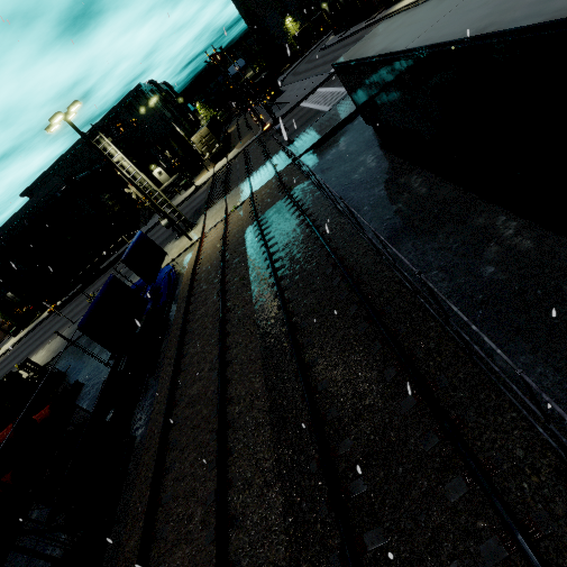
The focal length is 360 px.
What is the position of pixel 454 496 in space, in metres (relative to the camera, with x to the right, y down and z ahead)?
(2.28, 2.83, 4.62)

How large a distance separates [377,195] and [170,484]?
35.3 ft

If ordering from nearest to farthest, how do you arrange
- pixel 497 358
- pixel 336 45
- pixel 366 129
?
pixel 497 358, pixel 366 129, pixel 336 45

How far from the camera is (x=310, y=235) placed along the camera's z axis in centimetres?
1330

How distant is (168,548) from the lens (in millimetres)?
7365

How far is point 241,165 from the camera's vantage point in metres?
35.6

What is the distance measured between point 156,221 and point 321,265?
38395 mm

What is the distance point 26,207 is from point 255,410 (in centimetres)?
4927

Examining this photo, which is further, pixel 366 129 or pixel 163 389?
pixel 366 129

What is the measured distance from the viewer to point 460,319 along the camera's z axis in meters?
6.81

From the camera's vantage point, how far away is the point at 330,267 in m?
10.7

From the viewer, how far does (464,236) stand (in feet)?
28.2

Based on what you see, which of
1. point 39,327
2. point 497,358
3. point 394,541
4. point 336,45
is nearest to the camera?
point 394,541

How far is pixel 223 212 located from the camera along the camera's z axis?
2519 cm

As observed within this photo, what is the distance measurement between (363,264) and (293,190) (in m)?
9.81

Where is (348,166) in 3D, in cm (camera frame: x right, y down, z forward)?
(318, -566, 1710)

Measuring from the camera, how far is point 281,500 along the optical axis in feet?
21.4

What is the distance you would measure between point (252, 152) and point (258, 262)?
25.8 m

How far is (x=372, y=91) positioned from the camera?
12165 mm

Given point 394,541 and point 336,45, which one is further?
point 336,45

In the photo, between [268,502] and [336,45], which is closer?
[268,502]

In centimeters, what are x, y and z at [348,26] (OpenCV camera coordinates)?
(1223, -4778, 6577)

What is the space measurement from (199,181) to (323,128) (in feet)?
87.1
